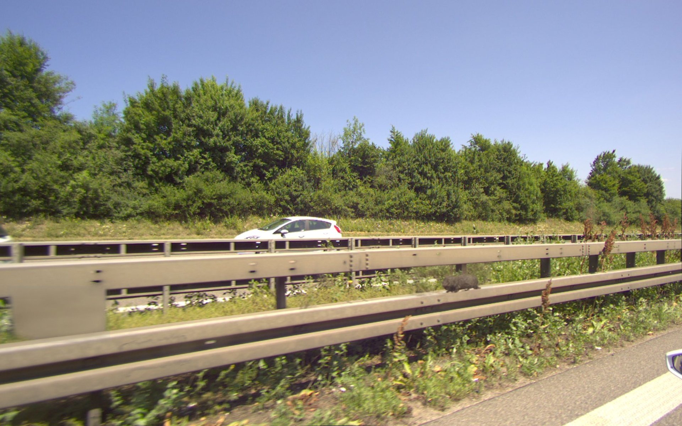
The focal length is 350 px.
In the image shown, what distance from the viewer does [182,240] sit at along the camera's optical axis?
4.51 meters

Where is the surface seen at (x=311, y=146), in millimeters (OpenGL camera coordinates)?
(-2676, 5585, -29240)

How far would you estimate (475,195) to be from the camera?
39.6 metres

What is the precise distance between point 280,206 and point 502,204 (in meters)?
27.3

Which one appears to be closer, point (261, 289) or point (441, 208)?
point (261, 289)

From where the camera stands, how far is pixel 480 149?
144ft

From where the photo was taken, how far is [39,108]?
71.3ft

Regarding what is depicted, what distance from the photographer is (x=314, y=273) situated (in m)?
3.01

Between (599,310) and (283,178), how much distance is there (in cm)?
2454

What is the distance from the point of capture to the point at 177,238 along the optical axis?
179 inches

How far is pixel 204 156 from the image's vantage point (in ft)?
83.2

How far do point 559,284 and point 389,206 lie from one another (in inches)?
1101

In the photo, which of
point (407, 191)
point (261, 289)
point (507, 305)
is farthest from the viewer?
point (407, 191)

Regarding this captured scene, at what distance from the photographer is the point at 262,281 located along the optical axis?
9.66 feet

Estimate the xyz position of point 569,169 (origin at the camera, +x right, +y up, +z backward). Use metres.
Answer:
(34.00, 6.66, -52.64)

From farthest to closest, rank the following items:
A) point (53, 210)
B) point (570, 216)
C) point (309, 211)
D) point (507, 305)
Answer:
point (570, 216)
point (309, 211)
point (53, 210)
point (507, 305)

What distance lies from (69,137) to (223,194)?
31.1 feet

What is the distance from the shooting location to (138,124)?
77.3ft

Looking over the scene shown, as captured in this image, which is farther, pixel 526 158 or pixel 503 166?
pixel 526 158

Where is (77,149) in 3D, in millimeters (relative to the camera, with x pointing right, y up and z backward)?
(-16960, 4012, -22279)

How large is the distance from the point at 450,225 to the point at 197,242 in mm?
33101

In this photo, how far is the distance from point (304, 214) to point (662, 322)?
2491 centimetres

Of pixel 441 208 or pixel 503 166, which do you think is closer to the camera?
pixel 441 208
